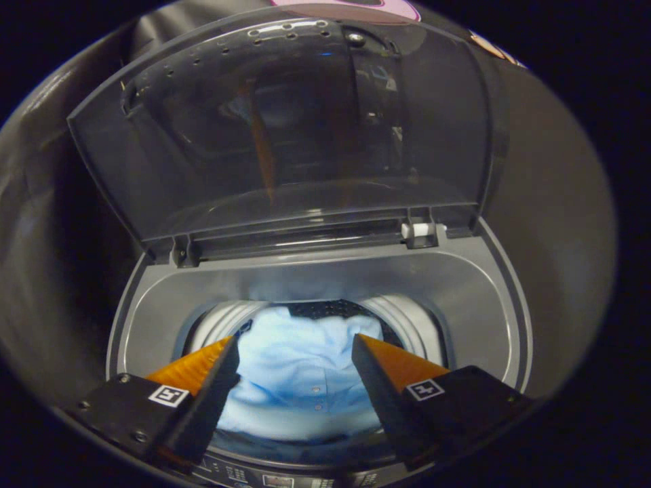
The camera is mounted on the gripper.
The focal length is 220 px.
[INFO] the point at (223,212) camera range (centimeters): 20.7
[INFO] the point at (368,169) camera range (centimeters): 17.8
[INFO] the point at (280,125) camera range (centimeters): 14.3
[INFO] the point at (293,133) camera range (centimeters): 14.9
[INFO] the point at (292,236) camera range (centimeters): 23.0
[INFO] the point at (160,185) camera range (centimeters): 17.2
